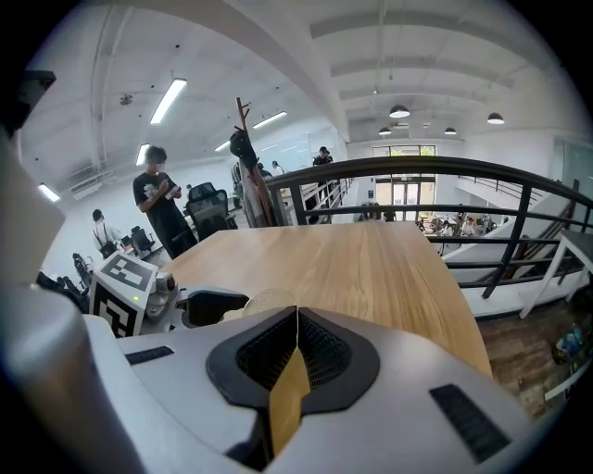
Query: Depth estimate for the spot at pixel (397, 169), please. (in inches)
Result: Depth: 19.4 inches.
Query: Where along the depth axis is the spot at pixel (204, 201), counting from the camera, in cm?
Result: About 135.5 centimetres from the camera.
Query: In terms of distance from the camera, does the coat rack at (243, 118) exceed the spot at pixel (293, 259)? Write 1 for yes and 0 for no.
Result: 1
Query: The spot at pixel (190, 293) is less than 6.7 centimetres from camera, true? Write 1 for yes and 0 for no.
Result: 0
